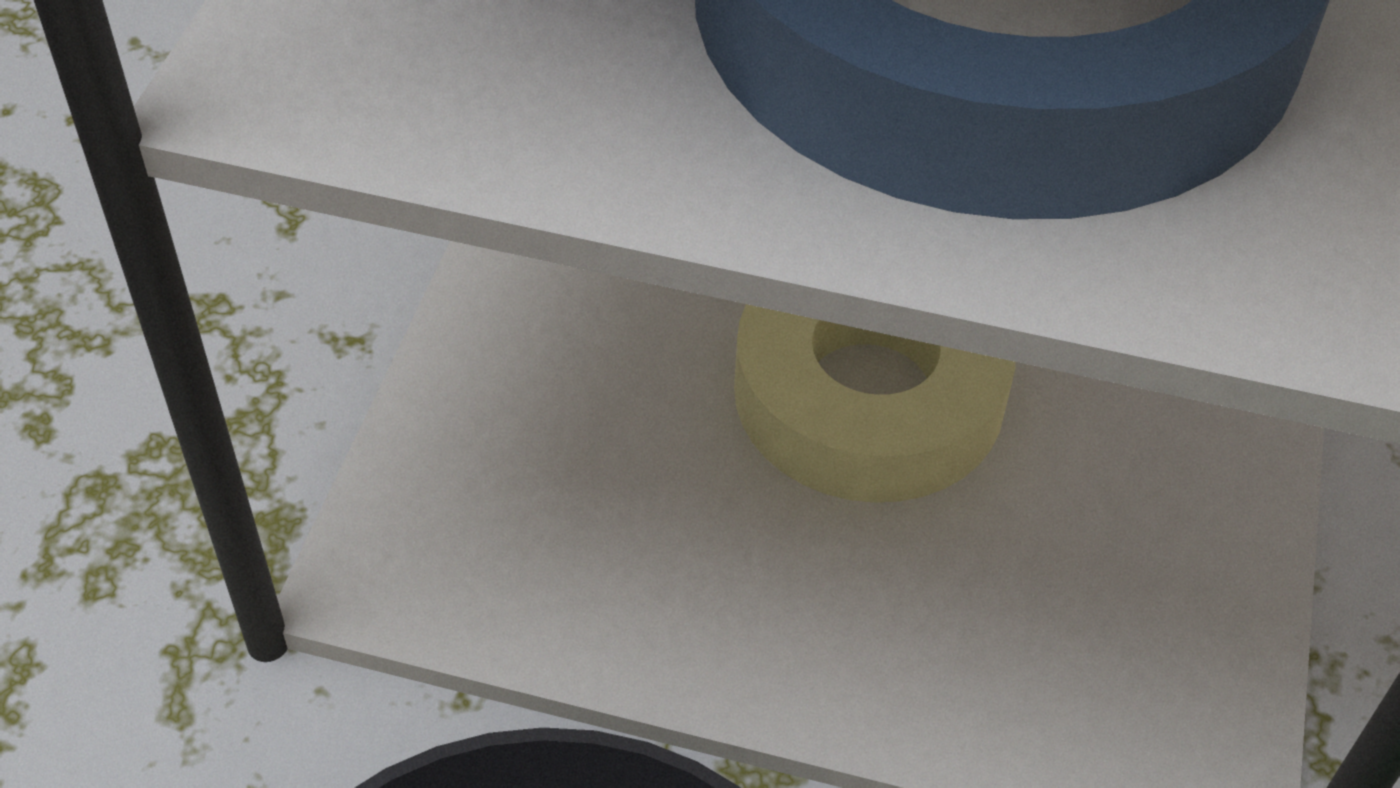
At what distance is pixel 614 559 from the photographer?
43.9cm

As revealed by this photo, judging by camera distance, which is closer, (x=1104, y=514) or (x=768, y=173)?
(x=768, y=173)

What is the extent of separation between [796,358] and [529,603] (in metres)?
0.089

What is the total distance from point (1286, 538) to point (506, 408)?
0.195 metres

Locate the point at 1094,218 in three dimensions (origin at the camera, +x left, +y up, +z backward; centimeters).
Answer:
(-6.4, 2.8, -29.8)

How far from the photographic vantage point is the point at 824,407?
44.5 cm

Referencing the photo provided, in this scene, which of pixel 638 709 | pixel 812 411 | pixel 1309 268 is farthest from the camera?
pixel 812 411

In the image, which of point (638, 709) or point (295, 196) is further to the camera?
point (638, 709)

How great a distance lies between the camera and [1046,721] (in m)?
0.414

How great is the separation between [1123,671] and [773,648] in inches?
3.17

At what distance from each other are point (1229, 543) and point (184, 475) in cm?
25.8

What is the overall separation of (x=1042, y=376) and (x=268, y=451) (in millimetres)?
199

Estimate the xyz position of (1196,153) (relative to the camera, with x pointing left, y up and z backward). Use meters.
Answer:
(-0.080, 0.039, -0.295)

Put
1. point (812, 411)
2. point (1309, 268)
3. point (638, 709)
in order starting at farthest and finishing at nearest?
point (812, 411) → point (638, 709) → point (1309, 268)

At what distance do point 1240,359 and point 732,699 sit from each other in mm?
172

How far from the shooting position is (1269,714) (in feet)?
1.367

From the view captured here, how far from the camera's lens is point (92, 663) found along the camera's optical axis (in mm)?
426

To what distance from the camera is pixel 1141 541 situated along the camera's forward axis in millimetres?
445

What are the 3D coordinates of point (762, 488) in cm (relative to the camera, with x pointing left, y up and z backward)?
(-1.5, -2.3, -45.3)

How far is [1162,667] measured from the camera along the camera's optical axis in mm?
424

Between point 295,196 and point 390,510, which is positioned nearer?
point 295,196

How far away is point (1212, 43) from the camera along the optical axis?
28.9cm

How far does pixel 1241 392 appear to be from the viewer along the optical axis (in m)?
0.280
